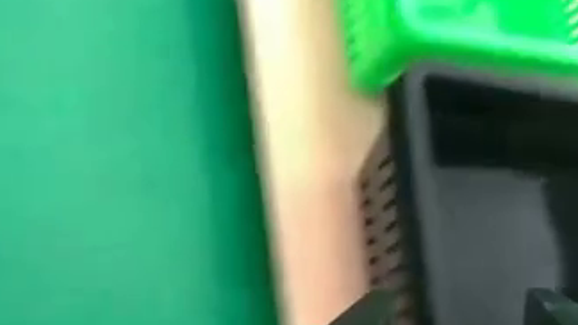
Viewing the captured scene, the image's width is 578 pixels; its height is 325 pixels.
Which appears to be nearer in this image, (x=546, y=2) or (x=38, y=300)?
(x=38, y=300)

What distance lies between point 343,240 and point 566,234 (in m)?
0.106

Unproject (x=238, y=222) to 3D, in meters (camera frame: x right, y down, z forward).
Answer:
(-0.020, 0.025, 0.244)

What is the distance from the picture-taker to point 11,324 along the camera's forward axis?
20.6 centimetres

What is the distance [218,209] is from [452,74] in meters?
0.116

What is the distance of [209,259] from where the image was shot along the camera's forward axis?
0.772ft

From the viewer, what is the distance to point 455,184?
8.91 inches

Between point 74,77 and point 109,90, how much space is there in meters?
0.013

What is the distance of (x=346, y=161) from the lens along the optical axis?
0.711 feet

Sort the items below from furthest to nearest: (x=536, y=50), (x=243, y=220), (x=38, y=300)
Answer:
(x=243, y=220)
(x=38, y=300)
(x=536, y=50)

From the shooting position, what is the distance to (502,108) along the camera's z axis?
18.7 cm

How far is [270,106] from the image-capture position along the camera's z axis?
215 millimetres

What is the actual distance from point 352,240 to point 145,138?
0.094 metres

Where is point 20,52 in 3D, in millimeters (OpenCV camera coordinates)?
(-97, -40, 240)

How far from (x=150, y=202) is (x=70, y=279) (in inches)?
1.55

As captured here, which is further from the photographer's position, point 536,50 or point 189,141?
point 189,141

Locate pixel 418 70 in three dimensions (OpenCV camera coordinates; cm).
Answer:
(3.7, -2.6, 16.4)

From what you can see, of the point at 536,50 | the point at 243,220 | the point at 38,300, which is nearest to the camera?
the point at 536,50

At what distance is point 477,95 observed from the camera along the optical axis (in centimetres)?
17.9

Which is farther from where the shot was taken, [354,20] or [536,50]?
[354,20]

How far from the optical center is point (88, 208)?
0.227 metres

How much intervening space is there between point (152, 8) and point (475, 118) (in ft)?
0.487

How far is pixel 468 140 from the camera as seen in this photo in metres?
0.208
